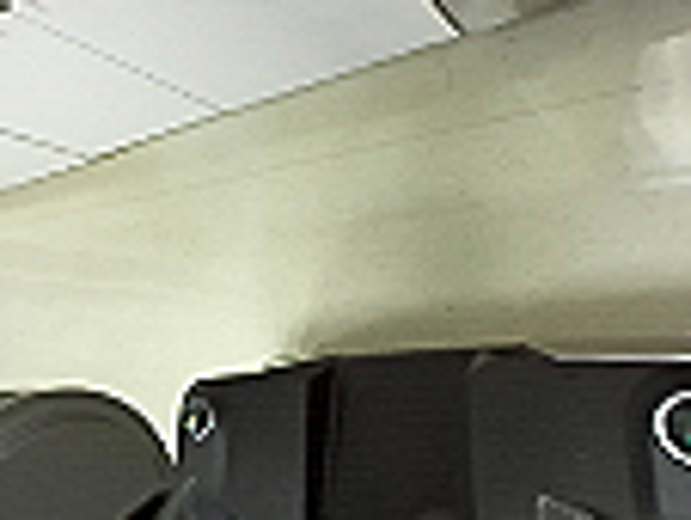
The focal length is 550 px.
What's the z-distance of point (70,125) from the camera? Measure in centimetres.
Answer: About 111.5 centimetres.
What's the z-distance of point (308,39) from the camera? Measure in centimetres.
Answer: About 80.6 centimetres.
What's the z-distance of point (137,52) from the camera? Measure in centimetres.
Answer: About 83.9 centimetres.
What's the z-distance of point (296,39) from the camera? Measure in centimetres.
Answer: About 80.6 centimetres.
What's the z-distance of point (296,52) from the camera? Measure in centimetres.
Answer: About 83.6 centimetres.
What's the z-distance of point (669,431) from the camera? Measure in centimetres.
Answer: About 43.8 centimetres.
